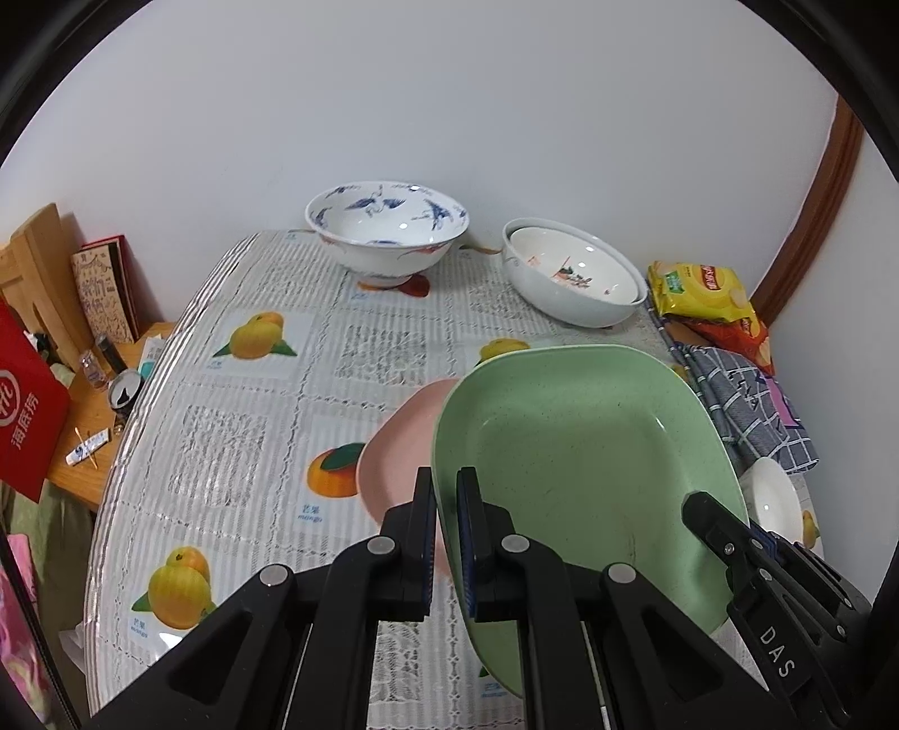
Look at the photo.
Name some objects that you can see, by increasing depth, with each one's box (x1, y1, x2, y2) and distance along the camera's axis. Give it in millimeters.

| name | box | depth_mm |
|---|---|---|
| pink plate | [356, 378, 458, 576] | 241 |
| yellow snack bag | [648, 261, 757, 322] | 400 |
| white bowl | [305, 181, 469, 288] | 412 |
| white bowl | [502, 218, 648, 328] | 450 |

